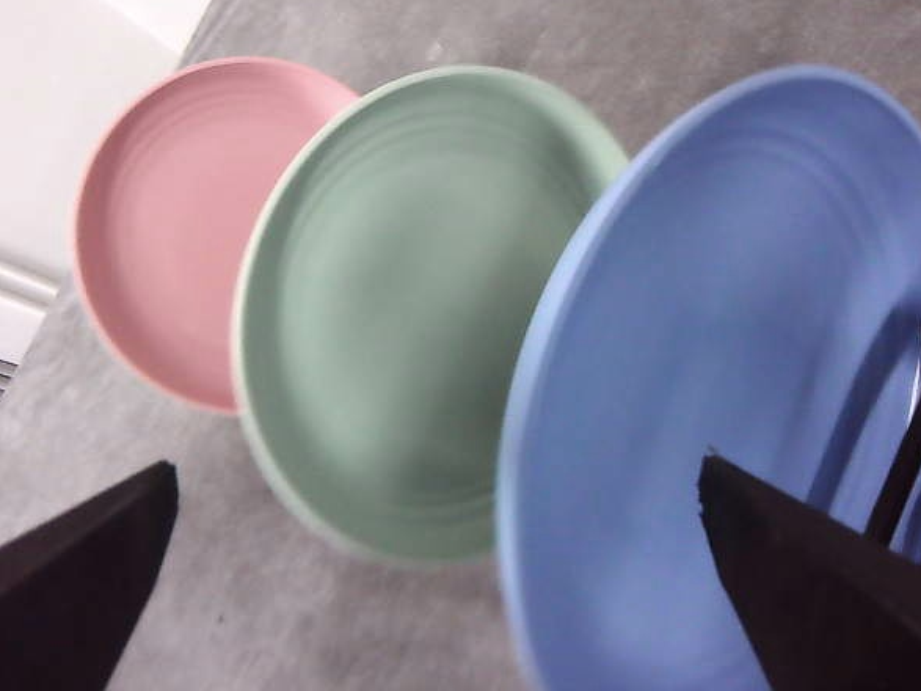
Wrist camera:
- the pink plate located at column 192, row 220 depth estimate: 40.6 cm
- the pink plate located at column 192, row 220 side relative to gripper (left/right): Left
